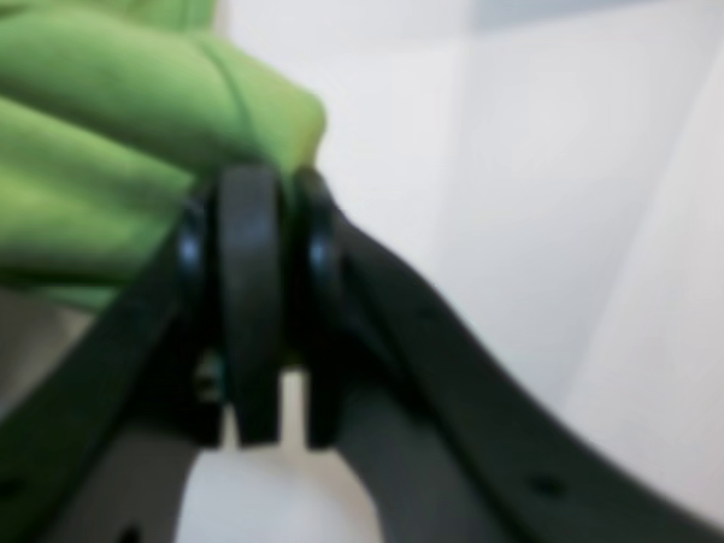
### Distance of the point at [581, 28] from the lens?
The camera is 28.5 cm from the point at [581, 28].

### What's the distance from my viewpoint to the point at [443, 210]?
24.8 cm from the camera.

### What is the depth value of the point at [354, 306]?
That's 9.0 cm.

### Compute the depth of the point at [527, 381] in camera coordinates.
Its depth is about 26.5 cm.

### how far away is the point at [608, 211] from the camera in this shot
29.0 cm, roughly.

